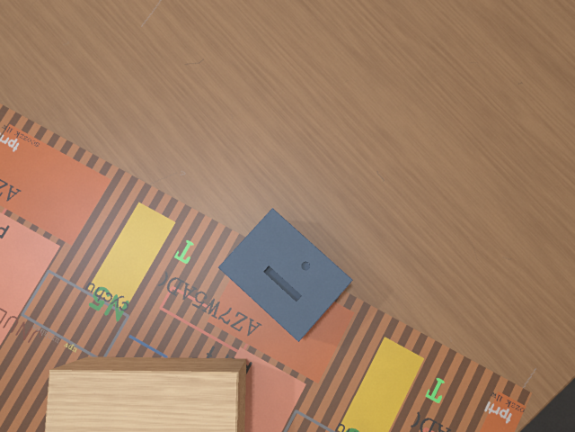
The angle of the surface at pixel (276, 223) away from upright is 90°.
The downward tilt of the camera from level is 82°.
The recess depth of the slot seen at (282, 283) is 0.2 inches.
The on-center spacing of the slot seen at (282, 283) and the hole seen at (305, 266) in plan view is 0.7 inches.
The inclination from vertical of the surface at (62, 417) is 90°.
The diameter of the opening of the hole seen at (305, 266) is 0.2 inches.
